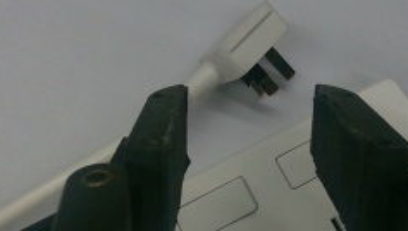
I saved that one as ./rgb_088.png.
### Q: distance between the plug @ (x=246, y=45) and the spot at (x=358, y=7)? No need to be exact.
About 8 centimeters

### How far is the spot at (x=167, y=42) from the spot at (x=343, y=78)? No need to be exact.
About 9 centimeters

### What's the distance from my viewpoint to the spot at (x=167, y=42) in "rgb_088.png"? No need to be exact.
About 19 centimeters

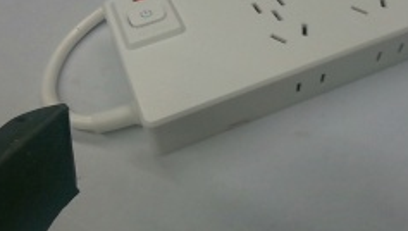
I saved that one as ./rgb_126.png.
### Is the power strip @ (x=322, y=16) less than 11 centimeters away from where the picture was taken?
No

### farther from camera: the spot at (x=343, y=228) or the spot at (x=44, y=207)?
The spot at (x=343, y=228)

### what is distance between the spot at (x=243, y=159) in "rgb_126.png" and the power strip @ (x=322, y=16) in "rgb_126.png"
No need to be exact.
About 8 centimeters

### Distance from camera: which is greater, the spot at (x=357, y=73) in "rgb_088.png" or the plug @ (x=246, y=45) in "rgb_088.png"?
The spot at (x=357, y=73) in "rgb_088.png"

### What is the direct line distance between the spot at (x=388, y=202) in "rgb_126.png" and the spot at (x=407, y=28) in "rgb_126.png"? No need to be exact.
About 8 centimeters

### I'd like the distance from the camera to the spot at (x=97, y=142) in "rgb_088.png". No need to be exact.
About 18 centimeters

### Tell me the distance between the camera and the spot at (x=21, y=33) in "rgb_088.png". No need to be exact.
About 20 centimeters

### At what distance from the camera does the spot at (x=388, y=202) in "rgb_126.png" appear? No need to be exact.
About 15 centimeters

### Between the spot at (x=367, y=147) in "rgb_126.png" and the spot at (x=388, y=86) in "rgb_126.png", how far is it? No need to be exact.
About 4 centimeters

